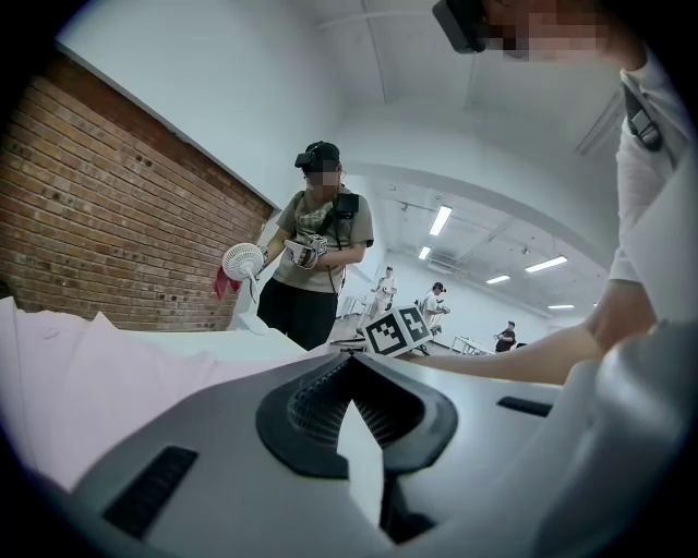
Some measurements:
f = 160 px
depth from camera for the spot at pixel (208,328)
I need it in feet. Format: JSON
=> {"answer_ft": 4}
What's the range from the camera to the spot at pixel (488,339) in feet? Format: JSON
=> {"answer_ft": 14}
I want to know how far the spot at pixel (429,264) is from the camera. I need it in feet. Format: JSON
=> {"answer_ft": 18}
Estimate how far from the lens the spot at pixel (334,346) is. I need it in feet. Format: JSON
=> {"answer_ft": 1}
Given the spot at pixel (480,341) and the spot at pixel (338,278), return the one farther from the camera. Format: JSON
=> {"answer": "spot at pixel (480,341)"}
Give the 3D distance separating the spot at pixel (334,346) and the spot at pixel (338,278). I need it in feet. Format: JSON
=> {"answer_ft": 2}
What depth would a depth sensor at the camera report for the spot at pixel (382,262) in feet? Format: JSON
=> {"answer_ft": 19}
